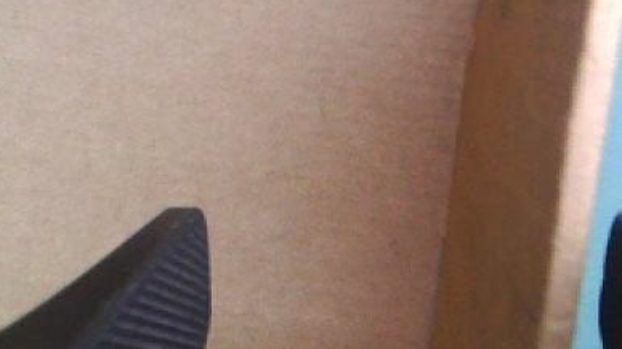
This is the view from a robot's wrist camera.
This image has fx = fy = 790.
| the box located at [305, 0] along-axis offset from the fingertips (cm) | 6.5 |
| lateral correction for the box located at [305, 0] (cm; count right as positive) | -2.2 |
